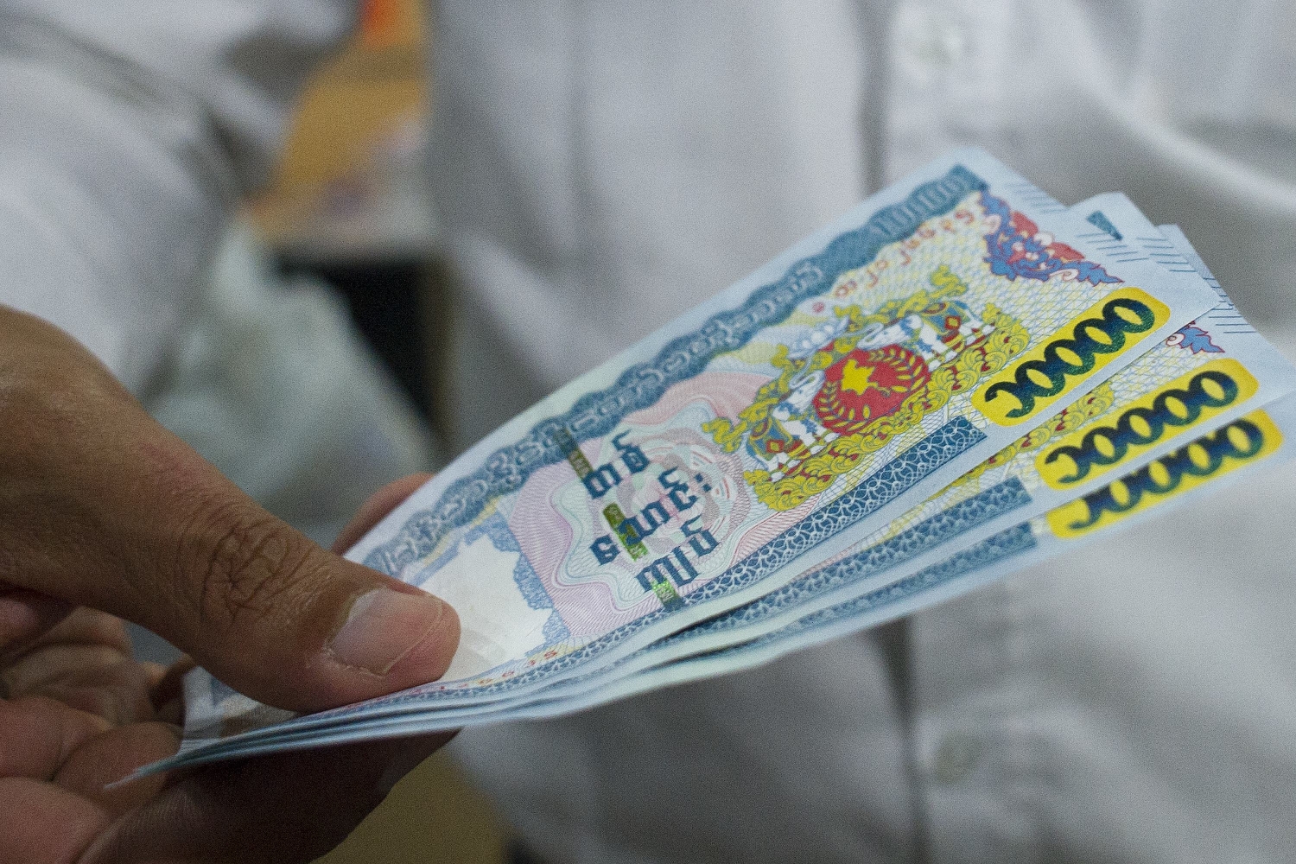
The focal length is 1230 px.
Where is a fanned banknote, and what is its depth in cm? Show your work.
Pixel: (762, 430)
Edge pixels: (202, 733), (1120, 244)
Span in the image = √((1120 - 202)² + (733 - 244)²) = 1040 px
Actual span ≈ 13.8 cm
Depth = focal length · actual span / span in the image = 1230 · 13.8 / 1040 = 16.3 cm
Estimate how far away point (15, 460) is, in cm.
15.2
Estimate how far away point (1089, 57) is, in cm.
19.4
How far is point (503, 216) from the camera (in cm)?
23.9
